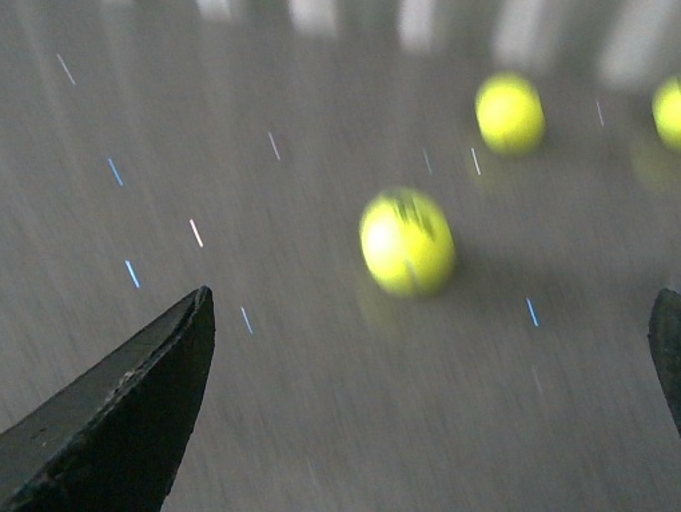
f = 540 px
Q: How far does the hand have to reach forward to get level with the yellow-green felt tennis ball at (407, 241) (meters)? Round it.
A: In the pointing direction, the distance still to close between the jaws and the yellow-green felt tennis ball at (407, 241) is 0.23 m.
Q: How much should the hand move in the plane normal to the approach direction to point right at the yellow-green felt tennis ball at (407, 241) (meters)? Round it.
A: To center the yellow-green felt tennis ball at (407, 241) on the tool axis, the gripper moves 0.01 m right and 0.14 m down.
